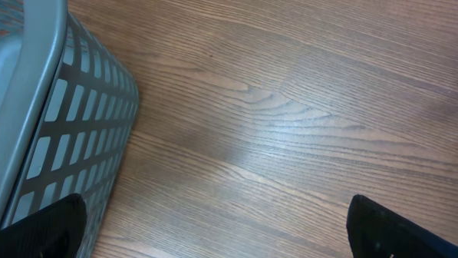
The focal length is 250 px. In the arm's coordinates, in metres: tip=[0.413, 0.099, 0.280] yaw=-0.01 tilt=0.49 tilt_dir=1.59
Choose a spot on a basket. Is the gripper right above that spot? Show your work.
Basket: at (41, 170)
Where the gripper would land: (215, 149)
Gap right in the image ≈ -0.114 m
Gap up in the image ≈ 0.002 m
Image right, in the arm's axes = (cos(yaw), sin(yaw)) = (cos(-0.01), sin(-0.01)) = (1.000, -0.010)
Image up, in the arm's axes = (-sin(yaw), cos(yaw)) = (0.010, 1.000)
Move = gap right × image right + gap up × image up = -0.114 × (1.000, -0.010) + 0.002 × (0.010, 1.000) = (-0.114, 0.003) m
Target = tip + move = (0.413, 0.099) + (-0.114, 0.003) = (0.299, 0.102) m
Distance to move = √((-0.114)² + 0.003²) = 0.114 m
Lined up (within 0.02 m)? 0.114 ≥ 0.02, so no
